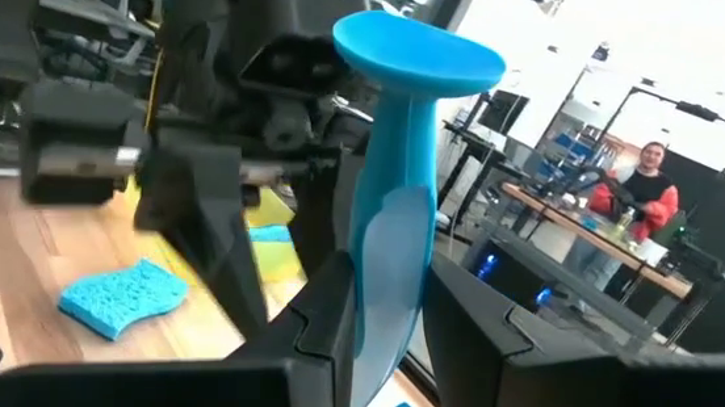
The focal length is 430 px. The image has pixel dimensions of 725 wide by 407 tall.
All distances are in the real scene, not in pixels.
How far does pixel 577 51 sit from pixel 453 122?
2.084m

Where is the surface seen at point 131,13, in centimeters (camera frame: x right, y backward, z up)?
(-157.3, -280.9, 129.4)

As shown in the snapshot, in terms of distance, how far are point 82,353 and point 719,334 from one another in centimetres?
501.6

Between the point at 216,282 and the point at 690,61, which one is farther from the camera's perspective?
the point at 690,61

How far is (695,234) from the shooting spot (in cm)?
292.1

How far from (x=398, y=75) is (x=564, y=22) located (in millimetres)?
5599

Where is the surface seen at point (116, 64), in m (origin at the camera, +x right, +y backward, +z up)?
(-1.743, -2.921, 0.979)

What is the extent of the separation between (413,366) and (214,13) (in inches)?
17.89

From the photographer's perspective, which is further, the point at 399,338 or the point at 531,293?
the point at 531,293

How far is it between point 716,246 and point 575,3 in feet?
9.471

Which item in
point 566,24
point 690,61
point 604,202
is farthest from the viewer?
point 566,24

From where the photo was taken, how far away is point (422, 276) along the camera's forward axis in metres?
0.095

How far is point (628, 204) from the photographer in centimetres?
290.9

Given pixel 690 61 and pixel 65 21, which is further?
pixel 690 61

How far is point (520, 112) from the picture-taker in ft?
11.349

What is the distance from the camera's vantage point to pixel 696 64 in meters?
4.246

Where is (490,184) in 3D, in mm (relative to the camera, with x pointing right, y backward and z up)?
(1090, -3654, 163)

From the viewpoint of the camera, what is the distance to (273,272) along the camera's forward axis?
557 millimetres

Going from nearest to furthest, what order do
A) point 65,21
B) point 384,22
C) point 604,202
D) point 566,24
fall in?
point 384,22 < point 65,21 < point 604,202 < point 566,24

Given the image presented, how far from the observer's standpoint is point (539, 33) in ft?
16.003

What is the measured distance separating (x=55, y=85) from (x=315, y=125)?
0.102 m

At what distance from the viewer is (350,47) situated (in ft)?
0.254

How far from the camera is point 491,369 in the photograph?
64 millimetres
